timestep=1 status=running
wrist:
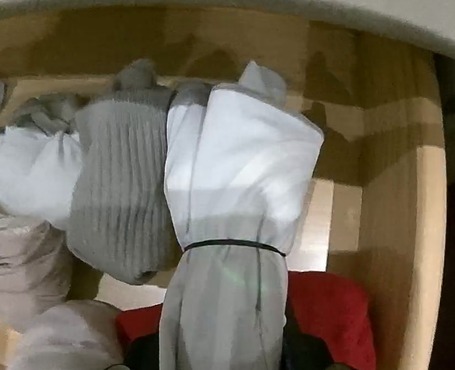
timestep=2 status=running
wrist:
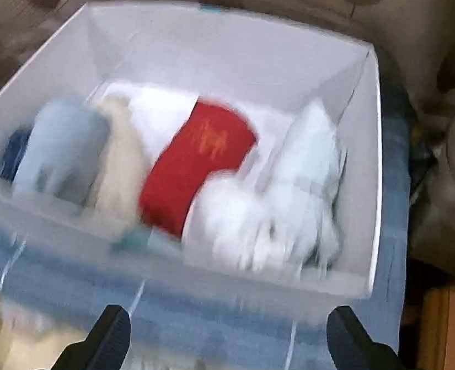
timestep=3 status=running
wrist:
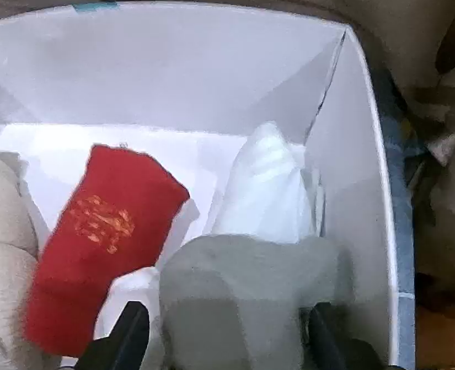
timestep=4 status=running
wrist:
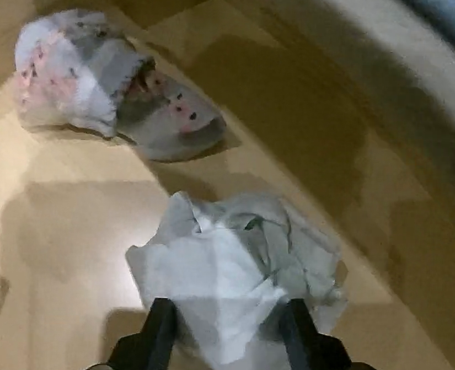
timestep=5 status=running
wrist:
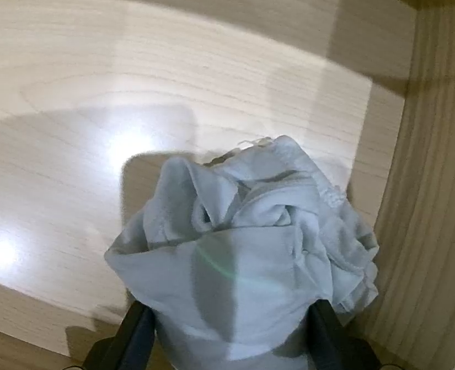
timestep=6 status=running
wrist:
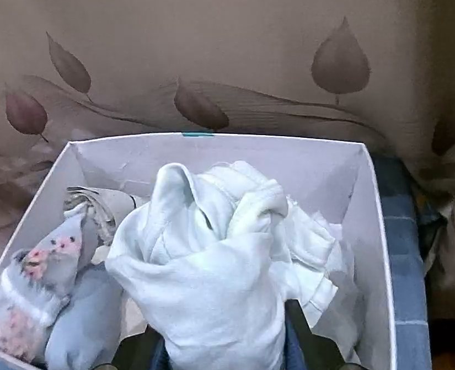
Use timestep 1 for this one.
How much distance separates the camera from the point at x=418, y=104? 0.153 m
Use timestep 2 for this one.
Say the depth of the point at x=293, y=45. 0.327 m
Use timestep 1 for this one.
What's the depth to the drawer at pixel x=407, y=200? 0.153 m
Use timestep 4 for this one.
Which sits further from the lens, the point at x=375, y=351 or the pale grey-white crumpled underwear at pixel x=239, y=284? The point at x=375, y=351
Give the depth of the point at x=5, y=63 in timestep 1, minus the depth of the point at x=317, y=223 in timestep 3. 0.050 m
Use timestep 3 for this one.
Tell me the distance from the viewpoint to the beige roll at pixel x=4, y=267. 0.159 m
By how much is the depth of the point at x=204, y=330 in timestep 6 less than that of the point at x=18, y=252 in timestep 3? 0.080 m
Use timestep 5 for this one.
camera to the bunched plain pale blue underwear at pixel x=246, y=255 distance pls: 0.088 m
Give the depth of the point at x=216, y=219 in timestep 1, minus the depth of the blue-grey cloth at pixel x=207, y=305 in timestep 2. -0.159 m
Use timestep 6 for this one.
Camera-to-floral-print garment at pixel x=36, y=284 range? 0.203 m
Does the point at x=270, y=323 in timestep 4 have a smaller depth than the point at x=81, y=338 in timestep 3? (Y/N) Y
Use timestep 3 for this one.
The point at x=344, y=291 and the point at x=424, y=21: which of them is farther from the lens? The point at x=424, y=21
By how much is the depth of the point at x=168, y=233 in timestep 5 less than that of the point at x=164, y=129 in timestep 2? 0.278 m
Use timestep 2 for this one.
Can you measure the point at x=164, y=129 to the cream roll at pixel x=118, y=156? 0.112 m
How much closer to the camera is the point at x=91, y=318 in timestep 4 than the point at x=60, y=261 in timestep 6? 0.058 m
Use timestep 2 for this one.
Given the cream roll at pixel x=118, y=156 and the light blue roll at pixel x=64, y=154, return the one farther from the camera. The cream roll
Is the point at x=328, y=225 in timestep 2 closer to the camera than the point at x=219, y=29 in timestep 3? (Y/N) N
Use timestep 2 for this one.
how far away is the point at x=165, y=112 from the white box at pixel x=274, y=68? 0.133 m
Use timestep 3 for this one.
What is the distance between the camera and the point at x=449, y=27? 0.220 m
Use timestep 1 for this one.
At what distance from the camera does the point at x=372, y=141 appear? 0.210 m
